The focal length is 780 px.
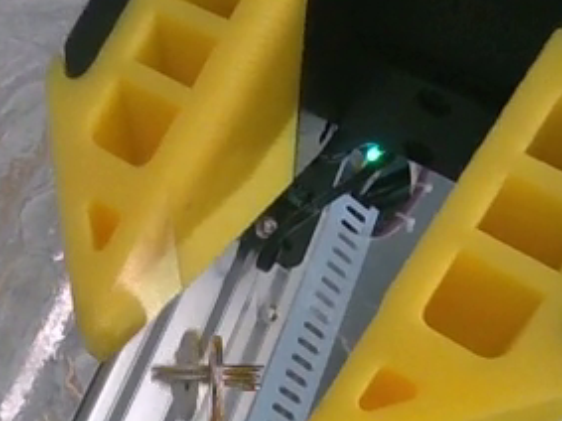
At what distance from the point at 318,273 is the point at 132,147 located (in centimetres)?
38.8

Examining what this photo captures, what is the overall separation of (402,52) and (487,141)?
0.05m

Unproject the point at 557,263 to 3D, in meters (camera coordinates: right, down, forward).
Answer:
(0.034, 0.006, 0.099)

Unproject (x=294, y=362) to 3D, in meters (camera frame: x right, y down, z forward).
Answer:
(0.008, 0.091, 0.471)

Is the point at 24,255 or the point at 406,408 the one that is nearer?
the point at 406,408

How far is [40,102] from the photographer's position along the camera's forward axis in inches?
15.51

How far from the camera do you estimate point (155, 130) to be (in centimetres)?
11.0

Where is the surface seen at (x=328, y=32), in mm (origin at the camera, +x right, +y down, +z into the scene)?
(8, -30, 133)

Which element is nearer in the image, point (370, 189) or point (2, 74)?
point (2, 74)

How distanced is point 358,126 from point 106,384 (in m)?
0.27

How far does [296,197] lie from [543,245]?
1.257ft

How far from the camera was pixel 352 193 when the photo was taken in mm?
529

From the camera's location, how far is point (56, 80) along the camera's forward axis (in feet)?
0.35

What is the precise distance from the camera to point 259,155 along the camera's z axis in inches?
4.99

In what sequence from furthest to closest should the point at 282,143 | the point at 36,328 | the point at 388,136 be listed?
the point at 36,328 > the point at 388,136 > the point at 282,143

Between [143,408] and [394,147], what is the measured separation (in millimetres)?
282

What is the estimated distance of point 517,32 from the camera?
131 millimetres

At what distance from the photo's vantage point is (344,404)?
0.302 ft

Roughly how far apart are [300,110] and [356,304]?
0.39 metres

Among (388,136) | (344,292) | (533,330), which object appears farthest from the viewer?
(344,292)

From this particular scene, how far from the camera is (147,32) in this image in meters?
0.11

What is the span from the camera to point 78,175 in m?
0.10

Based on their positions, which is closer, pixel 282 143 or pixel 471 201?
pixel 471 201
